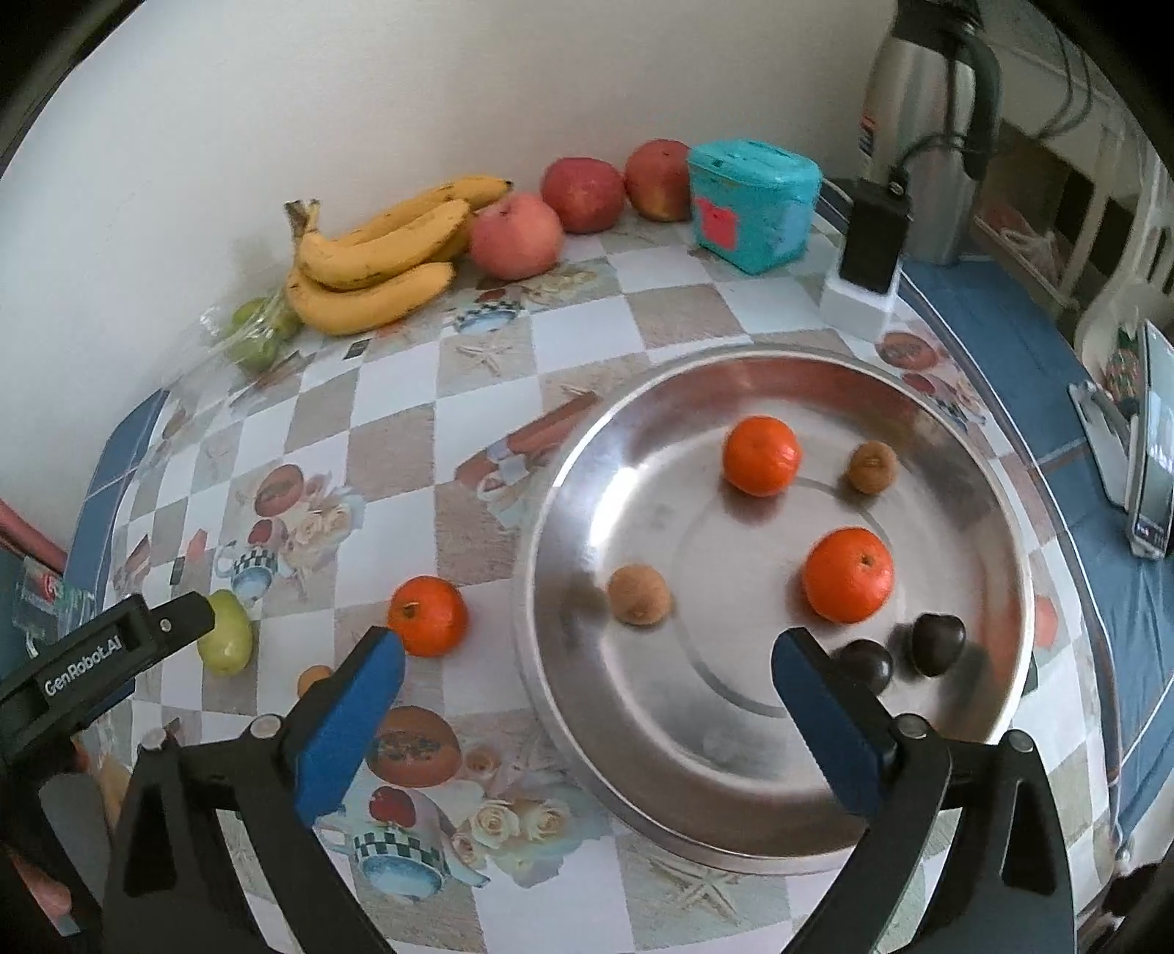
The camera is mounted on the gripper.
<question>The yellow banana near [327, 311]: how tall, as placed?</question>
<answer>Its top is 4.5 cm up.</answer>
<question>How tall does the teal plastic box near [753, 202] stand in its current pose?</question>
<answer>Its top is 8.6 cm up.</answer>
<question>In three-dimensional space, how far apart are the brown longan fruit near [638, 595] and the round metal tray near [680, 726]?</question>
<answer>roughly 5.8 cm</answer>
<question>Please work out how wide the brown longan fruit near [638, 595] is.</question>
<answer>About 2.6 cm.</answer>
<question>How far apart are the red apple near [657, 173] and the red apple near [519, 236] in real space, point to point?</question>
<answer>Best guess: 13.6 cm.</answer>
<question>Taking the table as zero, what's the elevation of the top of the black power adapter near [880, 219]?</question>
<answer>It reaches 10.4 cm.</answer>
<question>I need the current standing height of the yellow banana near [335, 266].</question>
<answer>It stands 7.5 cm high.</answer>
